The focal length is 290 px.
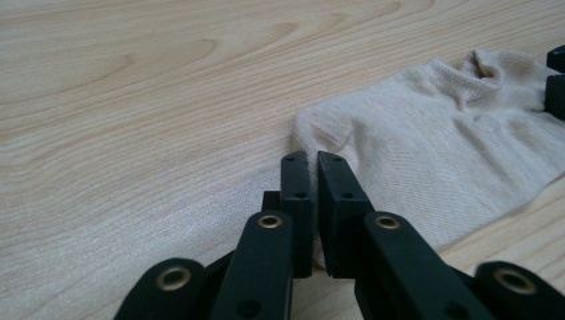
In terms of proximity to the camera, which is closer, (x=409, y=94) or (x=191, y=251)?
(x=191, y=251)

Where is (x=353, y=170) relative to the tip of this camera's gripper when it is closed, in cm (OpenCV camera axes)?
(1.5, -0.3, -0.9)

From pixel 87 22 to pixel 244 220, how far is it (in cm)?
13.7

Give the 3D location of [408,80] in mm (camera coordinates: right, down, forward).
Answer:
(65, -40, 147)

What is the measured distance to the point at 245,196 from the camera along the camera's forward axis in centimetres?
10.9

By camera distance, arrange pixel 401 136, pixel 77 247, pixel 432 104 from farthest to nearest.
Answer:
1. pixel 432 104
2. pixel 401 136
3. pixel 77 247

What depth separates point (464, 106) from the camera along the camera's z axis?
137 millimetres

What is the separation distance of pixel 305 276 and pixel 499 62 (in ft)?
0.552

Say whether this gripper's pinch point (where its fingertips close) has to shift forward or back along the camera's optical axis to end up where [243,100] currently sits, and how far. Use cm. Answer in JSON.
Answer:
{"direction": "forward", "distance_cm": 2.1}

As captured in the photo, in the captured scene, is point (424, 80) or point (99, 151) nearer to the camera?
point (99, 151)

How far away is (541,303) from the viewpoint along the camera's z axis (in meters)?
0.049

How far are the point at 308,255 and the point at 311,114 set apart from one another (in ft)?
0.193

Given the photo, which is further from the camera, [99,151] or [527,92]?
[527,92]

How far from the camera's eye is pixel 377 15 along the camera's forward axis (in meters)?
0.187

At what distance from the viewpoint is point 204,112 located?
12.7 centimetres

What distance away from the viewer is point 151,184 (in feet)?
0.350

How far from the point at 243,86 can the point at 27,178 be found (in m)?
0.091

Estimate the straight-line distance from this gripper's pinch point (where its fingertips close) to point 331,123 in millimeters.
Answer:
23

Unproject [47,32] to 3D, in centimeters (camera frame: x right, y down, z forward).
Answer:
(-11.6, -6.3, 14.2)

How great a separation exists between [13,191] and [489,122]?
0.193m

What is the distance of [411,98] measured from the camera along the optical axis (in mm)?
138

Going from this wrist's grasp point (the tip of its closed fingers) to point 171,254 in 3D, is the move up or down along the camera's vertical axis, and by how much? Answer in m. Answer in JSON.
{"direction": "down", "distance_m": 0.024}

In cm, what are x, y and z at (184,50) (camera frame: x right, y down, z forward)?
(-5.0, -5.6, 14.7)

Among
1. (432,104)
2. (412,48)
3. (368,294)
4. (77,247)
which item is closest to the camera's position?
(368,294)

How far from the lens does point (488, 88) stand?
144 millimetres

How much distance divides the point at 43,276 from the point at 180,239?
0.040m

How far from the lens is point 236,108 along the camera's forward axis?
0.429 feet
